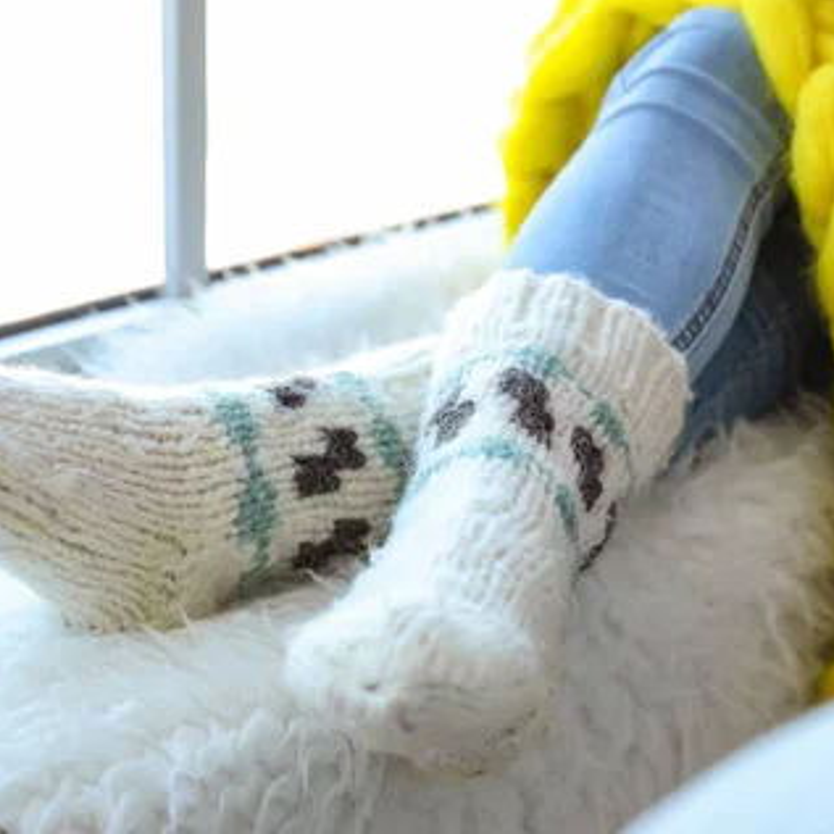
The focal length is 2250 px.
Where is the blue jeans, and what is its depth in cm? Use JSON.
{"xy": [695, 219], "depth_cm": 109.7}
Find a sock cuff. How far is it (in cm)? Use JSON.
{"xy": [582, 348], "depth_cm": 101.4}
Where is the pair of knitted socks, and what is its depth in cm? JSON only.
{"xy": [288, 493], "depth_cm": 101.8}
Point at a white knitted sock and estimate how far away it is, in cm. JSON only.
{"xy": [103, 461], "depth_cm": 97.9}
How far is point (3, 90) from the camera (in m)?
1.411
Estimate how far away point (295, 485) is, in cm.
102.0
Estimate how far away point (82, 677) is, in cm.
96.2
